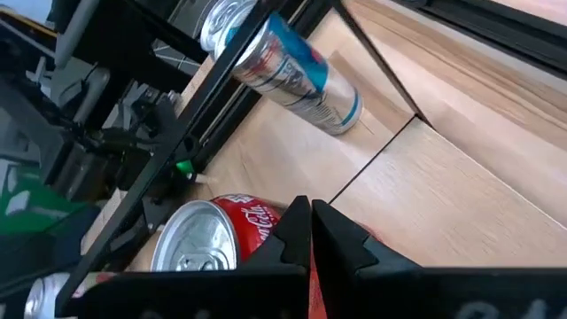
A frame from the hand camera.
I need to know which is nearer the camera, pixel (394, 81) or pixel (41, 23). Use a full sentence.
Of the two, pixel (394, 81) and pixel (41, 23), the one nearest the camera is pixel (394, 81).
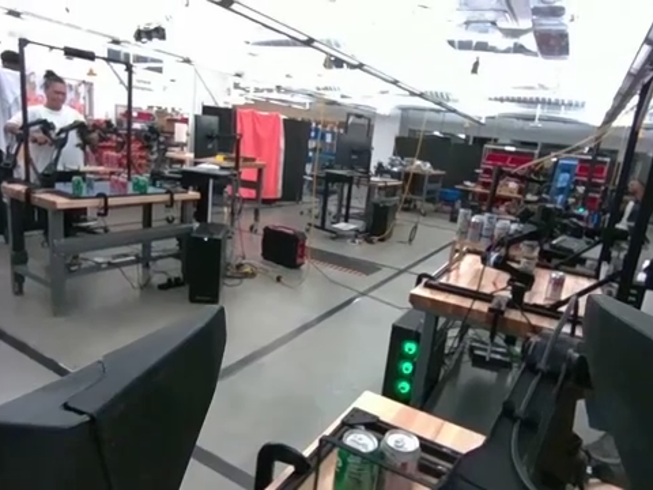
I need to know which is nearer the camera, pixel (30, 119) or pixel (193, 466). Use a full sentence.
Of the two, pixel (30, 119) and pixel (193, 466), the one nearest the camera is pixel (193, 466).
